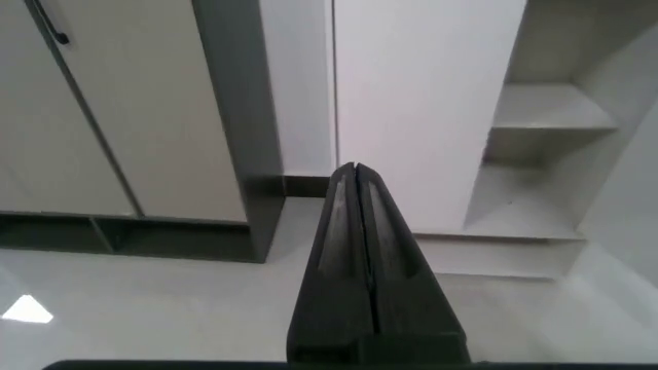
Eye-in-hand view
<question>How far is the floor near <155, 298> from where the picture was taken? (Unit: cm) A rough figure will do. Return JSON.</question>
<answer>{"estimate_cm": 65}</answer>
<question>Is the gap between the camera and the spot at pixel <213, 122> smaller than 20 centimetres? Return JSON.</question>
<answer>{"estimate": false}</answer>
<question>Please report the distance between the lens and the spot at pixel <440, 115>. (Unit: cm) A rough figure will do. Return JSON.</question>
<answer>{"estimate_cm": 46}</answer>
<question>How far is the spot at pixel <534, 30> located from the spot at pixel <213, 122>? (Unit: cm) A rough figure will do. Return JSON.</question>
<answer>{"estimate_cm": 57}</answer>
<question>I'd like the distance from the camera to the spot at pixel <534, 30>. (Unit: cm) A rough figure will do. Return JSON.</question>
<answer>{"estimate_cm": 58}</answer>
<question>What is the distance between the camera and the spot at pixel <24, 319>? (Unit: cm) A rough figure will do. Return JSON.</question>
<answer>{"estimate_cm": 64}</answer>
